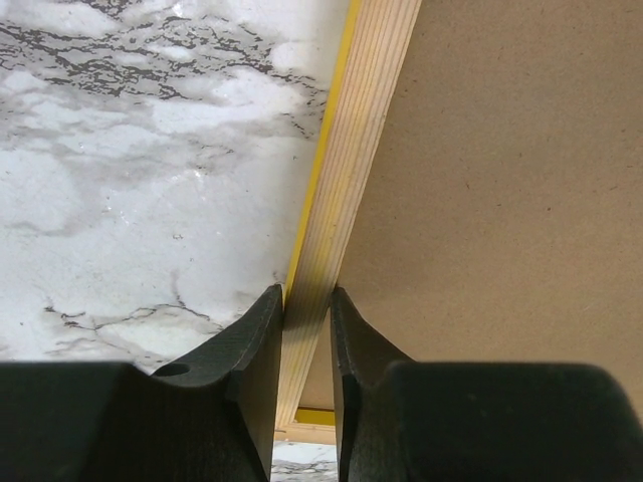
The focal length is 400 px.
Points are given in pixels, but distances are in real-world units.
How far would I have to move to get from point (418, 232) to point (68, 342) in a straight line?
The segment joining point (418, 232) and point (68, 342) has a length of 15.5 centimetres.
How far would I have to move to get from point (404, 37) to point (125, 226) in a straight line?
The segment joining point (404, 37) and point (125, 226) has a length of 11.2 centimetres.
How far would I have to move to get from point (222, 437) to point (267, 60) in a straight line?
The segment joining point (222, 437) and point (267, 60) has a length of 10.2 centimetres.
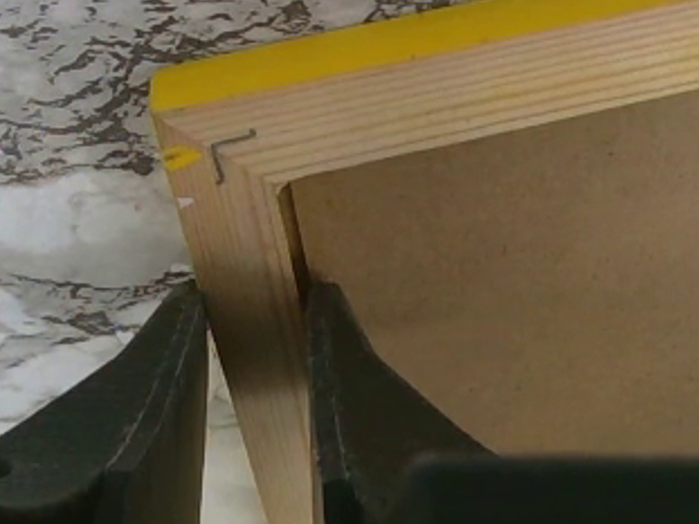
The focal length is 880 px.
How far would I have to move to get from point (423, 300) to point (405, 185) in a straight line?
The segment joining point (423, 300) and point (405, 185) has a length of 2.3 centimetres.
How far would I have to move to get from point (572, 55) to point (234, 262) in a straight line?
The segment joining point (572, 55) and point (234, 262) has a length of 6.0 centimetres.
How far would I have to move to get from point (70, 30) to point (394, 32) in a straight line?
The segment joining point (70, 30) and point (394, 32) has a length of 5.0 centimetres.
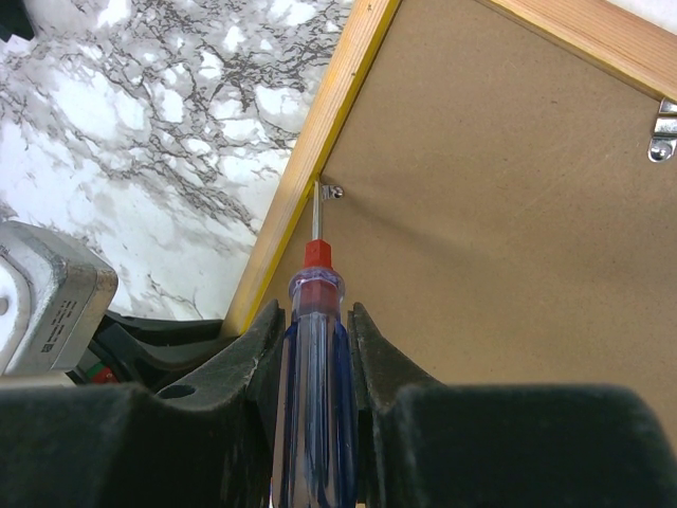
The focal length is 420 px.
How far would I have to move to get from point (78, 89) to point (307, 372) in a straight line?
The segment joining point (78, 89) and point (307, 372) has a length of 32.2 centimetres.
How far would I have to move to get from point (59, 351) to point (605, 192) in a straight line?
The segment joining point (59, 351) and point (605, 192) has a length of 20.8 centimetres.
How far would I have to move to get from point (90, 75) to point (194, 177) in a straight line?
The segment joining point (90, 75) and point (194, 177) has a length of 11.8 centimetres.
